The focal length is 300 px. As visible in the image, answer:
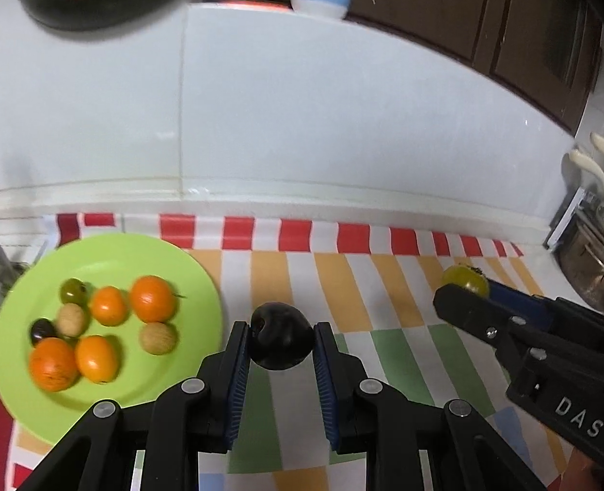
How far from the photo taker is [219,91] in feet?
0.82

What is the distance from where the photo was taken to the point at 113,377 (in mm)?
169

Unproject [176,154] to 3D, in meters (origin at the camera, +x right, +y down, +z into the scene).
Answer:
(-0.130, -0.097, 0.282)

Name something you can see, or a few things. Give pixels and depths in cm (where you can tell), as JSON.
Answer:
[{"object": "knife rack", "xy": [599, 196]}, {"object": "striped cloth", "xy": [352, 284], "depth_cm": 31.4}, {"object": "dark plum", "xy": [281, 335], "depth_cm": 10.6}, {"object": "green plate", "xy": [41, 391], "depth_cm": 13.9}, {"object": "tomato", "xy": [467, 278], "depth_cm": 14.3}, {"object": "white tiled wall", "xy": [284, 119], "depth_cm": 28.4}]

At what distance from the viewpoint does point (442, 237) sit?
15.94 inches

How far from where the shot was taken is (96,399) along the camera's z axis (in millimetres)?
158

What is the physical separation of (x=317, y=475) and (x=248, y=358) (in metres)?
0.13

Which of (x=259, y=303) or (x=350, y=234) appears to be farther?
(x=350, y=234)

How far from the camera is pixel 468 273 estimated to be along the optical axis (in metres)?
0.14

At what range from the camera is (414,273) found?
349mm

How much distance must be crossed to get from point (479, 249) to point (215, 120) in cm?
41.8

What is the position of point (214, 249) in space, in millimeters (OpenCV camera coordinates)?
(-95, 4, 315)

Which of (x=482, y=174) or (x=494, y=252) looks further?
(x=494, y=252)

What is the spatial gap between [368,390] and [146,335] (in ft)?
0.59

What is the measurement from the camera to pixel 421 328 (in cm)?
28.2

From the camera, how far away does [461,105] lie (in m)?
0.30

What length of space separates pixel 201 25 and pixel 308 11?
0.10 m
